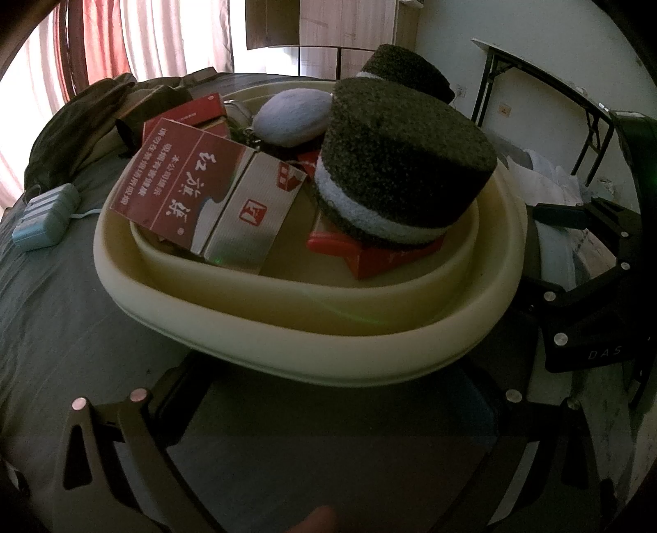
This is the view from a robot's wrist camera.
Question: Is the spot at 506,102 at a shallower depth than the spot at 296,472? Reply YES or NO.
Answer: NO

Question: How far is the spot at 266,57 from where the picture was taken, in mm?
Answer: 1541 millimetres

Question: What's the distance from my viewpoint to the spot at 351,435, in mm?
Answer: 83 millimetres

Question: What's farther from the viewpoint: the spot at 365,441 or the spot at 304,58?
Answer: the spot at 304,58

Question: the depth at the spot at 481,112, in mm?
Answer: 1343 millimetres

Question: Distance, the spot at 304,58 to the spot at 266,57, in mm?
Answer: 423 millimetres

